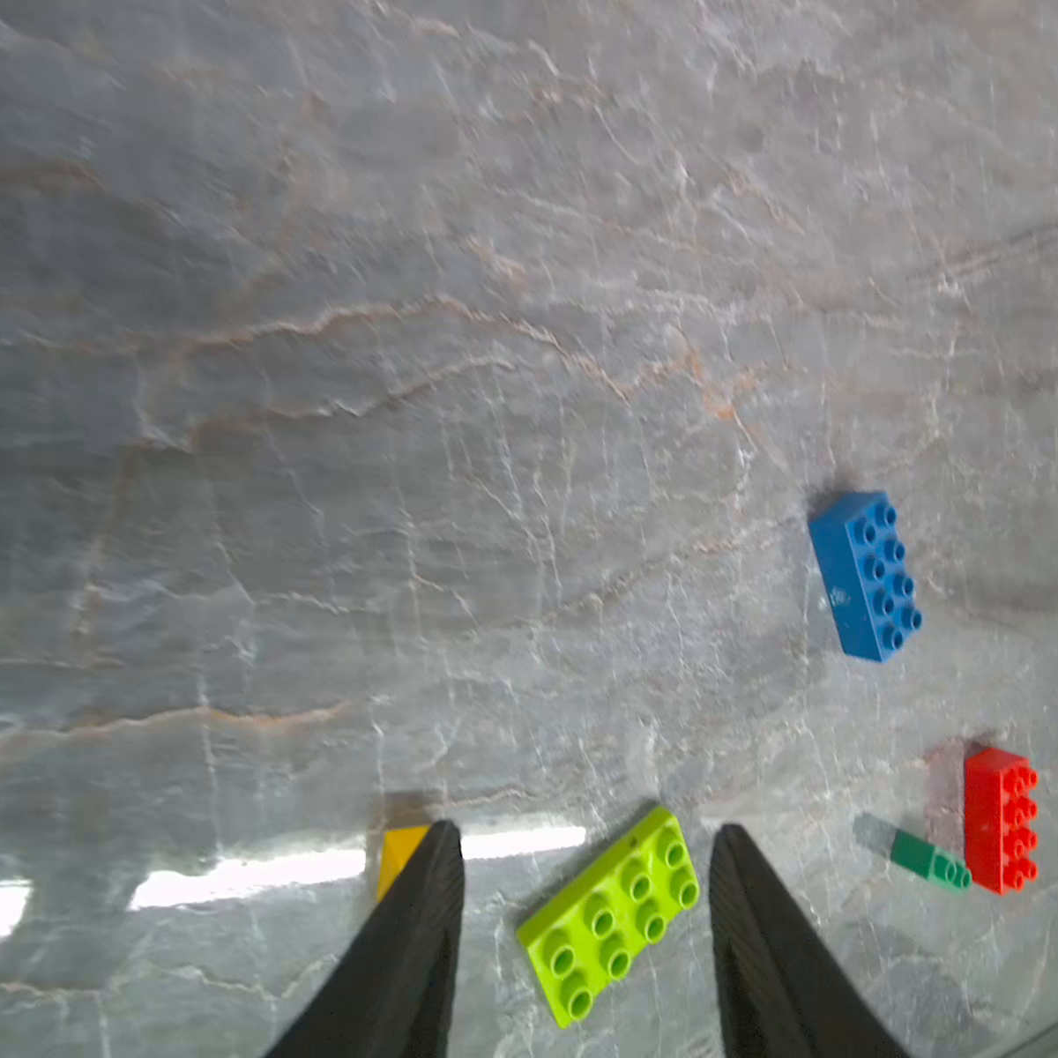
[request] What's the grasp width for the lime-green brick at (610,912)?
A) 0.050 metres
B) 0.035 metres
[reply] B
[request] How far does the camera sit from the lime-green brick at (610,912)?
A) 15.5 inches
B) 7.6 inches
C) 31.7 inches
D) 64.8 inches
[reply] B
